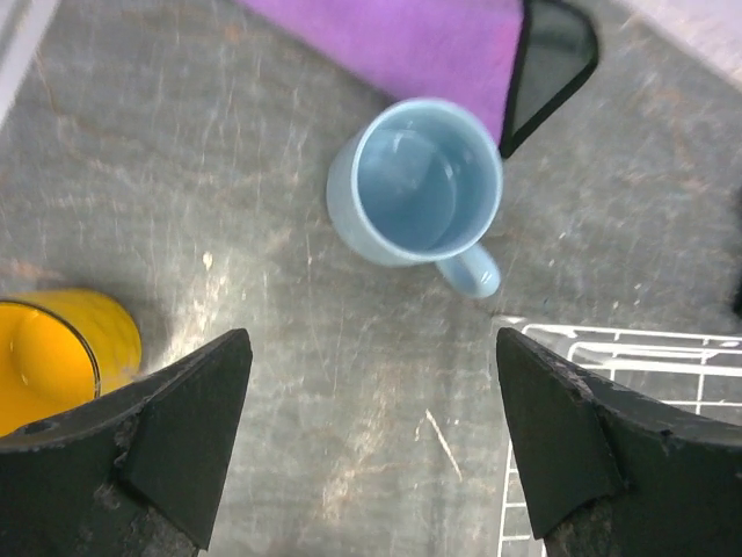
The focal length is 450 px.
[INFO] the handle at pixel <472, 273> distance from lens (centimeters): 28.0
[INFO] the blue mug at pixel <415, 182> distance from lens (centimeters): 33.9
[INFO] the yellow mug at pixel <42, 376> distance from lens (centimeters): 29.2
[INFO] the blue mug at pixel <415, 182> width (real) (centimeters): 11.2
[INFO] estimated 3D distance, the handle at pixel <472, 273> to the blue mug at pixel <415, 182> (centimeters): 9.5
